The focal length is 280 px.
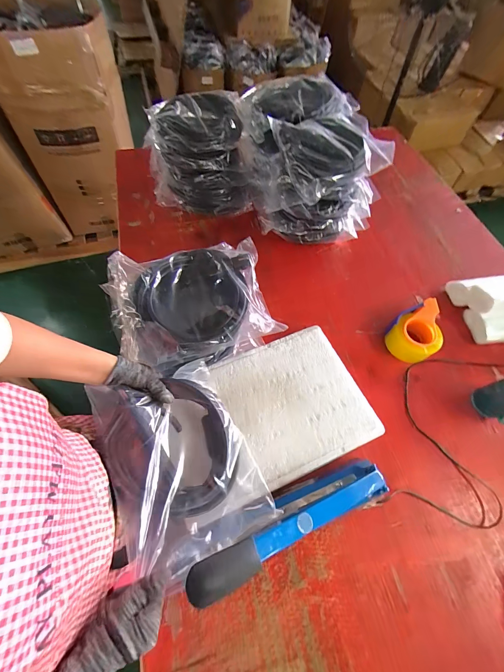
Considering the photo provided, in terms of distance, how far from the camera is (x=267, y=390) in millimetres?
593

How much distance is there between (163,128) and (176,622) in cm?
104.2

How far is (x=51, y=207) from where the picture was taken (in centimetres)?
150.9

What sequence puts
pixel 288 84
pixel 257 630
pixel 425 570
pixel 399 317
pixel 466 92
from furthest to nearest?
1. pixel 466 92
2. pixel 288 84
3. pixel 399 317
4. pixel 425 570
5. pixel 257 630

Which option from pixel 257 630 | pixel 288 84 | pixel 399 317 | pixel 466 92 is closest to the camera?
pixel 257 630

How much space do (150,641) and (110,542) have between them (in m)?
0.115

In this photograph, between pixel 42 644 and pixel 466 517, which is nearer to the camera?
pixel 42 644

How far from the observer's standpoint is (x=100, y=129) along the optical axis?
143.9 centimetres

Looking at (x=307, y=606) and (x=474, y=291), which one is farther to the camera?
(x=474, y=291)

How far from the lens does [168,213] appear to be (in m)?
0.931

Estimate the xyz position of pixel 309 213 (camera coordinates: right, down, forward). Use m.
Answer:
(0.154, -0.326, 0.752)

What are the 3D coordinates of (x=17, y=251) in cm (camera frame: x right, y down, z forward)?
(-129.6, -46.5, 155.4)

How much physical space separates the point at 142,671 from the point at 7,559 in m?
0.427

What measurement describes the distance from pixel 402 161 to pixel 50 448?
135.7cm

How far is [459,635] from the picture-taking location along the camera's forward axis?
1.516ft

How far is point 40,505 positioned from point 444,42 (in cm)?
228.9

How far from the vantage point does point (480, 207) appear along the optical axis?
6.422 feet

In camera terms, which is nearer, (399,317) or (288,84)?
(399,317)

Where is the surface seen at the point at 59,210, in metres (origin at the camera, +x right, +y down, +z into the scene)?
(-1.038, -0.675, 1.530)

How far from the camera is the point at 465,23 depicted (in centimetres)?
140.9

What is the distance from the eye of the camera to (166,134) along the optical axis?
2.356ft

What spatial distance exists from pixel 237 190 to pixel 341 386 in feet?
2.131

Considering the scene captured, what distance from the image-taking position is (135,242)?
94.2 cm
